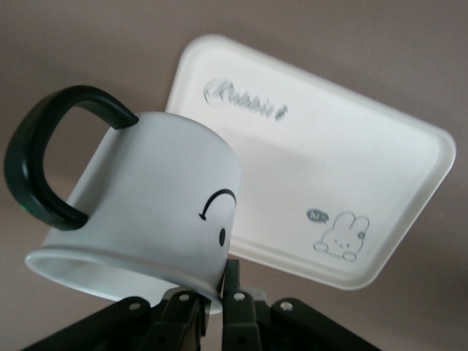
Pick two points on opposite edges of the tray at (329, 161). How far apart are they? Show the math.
Physical size ~ 22.7 cm
Edges: (253, 261), (329, 82)
Size in the image = sqrt((329 - 253)**2 + (261 - 82)**2) = 194 px
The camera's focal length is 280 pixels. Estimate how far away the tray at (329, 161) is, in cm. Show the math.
Depth = focal length * physical size / size in the image = 280 * 22.7 / 194 = 32.8 cm
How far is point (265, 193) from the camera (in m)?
0.329
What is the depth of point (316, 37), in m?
0.272
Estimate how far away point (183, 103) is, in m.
0.292
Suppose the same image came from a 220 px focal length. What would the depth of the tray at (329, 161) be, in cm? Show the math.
Depth = focal length * physical size / size in the image = 220 * 22.7 / 194 = 25.7 cm
